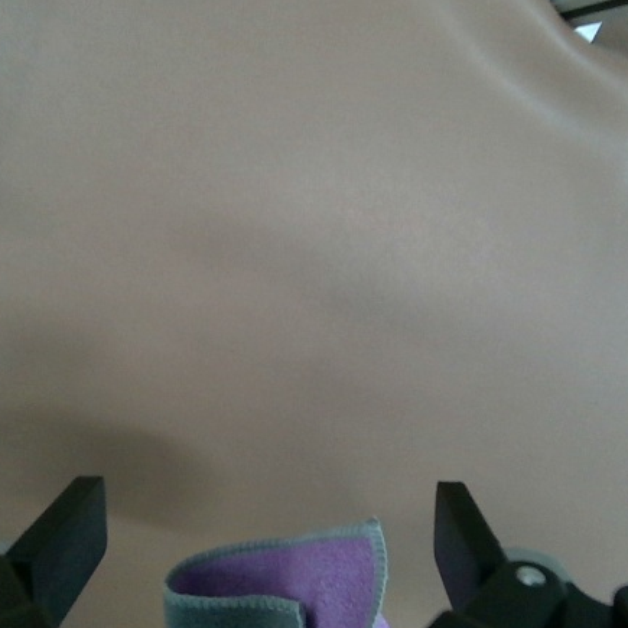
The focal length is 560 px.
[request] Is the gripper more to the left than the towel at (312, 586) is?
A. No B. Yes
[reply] B
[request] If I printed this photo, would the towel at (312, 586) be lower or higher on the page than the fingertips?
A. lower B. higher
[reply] A
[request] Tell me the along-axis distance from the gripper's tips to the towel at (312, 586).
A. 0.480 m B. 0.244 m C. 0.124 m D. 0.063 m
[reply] D
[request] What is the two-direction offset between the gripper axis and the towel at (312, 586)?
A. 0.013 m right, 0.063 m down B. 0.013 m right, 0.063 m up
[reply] A
